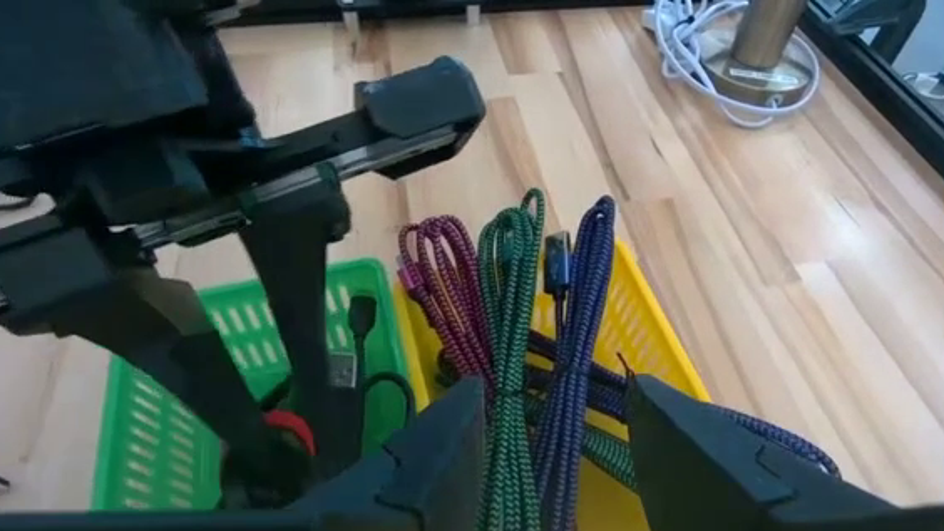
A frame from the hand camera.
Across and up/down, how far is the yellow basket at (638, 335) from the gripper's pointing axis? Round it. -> Right by 5 centimeters, then down by 4 centimeters.
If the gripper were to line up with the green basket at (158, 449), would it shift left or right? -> Left.
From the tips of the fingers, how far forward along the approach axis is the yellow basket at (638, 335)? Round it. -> 13 centimeters.
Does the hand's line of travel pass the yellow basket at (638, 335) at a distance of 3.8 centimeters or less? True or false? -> False.
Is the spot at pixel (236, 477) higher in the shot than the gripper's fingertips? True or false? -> False.
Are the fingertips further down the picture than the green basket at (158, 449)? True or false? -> False.
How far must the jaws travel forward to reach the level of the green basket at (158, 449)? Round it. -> 9 centimeters.
